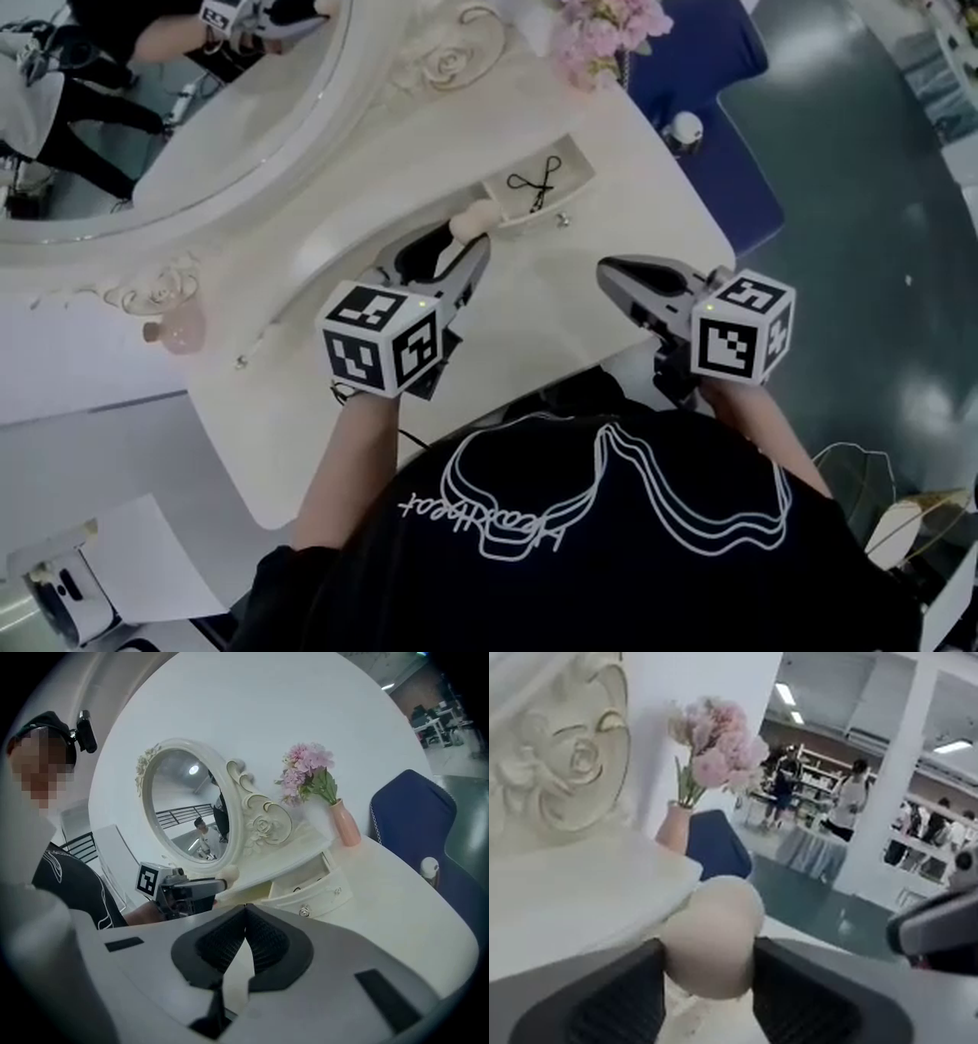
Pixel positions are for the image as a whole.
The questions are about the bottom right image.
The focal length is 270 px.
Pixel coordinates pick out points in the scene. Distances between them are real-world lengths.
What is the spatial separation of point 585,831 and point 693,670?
32.0 centimetres

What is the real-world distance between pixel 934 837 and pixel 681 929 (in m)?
3.60

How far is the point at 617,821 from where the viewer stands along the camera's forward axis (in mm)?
327

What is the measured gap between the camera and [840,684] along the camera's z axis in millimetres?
3467

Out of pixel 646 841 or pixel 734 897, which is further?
pixel 646 841

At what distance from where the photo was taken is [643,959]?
0.08m

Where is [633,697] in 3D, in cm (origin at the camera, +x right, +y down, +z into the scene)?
(-12.6, -19.2, 29.3)

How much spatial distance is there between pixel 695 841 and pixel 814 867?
2.24 m

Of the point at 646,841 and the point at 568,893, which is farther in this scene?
the point at 646,841

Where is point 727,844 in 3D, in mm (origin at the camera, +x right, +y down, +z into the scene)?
(-19, -11, 832)

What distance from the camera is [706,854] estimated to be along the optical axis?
716 millimetres

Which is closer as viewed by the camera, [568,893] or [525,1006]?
[525,1006]

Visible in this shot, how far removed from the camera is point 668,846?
1.363 feet

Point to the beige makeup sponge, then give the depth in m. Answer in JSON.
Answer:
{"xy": [713, 929], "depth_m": 0.099}

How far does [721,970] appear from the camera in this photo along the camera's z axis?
0.313ft

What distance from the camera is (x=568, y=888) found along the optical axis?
0.677ft

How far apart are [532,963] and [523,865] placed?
112 millimetres

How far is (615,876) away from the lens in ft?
0.82
